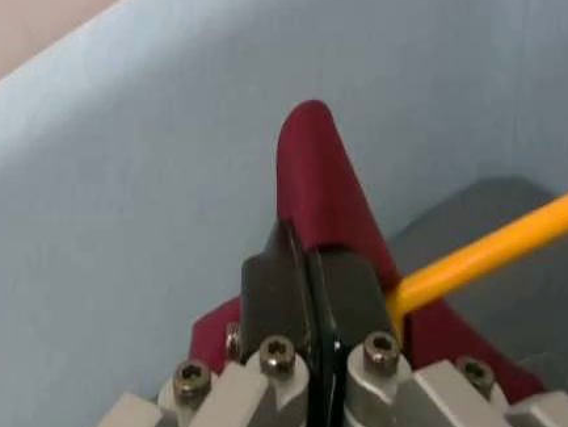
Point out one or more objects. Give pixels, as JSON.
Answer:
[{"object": "hanger", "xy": [495, 241]}, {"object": "dark red garment", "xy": [318, 183]}]

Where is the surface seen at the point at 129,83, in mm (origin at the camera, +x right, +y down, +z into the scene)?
(-159, -99, 430)

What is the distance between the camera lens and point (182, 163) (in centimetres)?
49.2

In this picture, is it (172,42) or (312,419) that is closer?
(312,419)

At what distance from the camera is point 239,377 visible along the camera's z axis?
0.082 metres

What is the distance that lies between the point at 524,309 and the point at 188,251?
1.381 feet

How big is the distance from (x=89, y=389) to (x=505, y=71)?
2.225 feet

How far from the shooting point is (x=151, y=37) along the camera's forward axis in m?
0.424

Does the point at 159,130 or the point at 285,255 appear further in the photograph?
the point at 159,130

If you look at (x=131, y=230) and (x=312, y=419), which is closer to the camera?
(x=312, y=419)

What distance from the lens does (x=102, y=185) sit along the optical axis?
465mm

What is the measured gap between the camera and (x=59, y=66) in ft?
1.351

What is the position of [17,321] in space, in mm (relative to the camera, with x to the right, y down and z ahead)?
(-335, 101, 503)

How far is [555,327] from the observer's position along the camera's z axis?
49.8 centimetres

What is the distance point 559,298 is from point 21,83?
621 mm

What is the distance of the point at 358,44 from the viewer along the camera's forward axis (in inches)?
20.11

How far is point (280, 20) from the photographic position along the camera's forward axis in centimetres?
45.6

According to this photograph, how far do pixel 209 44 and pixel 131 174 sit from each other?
13.9 cm
